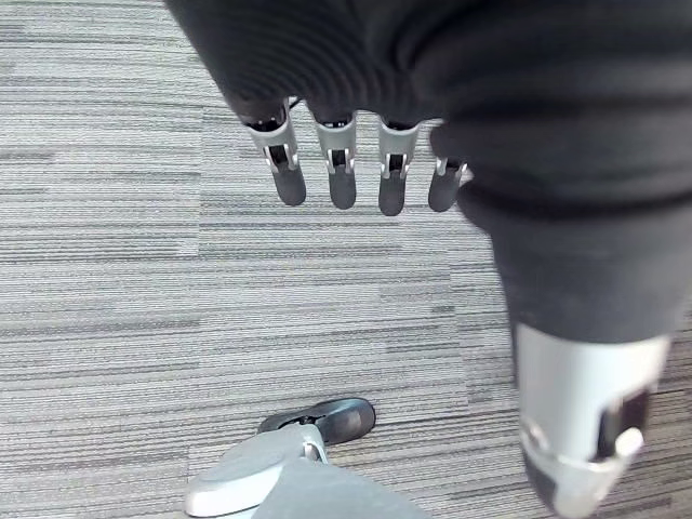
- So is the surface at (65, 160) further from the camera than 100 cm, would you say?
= No.
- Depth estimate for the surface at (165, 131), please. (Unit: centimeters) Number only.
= 66.4
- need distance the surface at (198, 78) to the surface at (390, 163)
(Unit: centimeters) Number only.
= 71.8
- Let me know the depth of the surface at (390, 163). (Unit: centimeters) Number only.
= 17.3
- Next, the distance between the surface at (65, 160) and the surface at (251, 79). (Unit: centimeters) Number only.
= 76.0
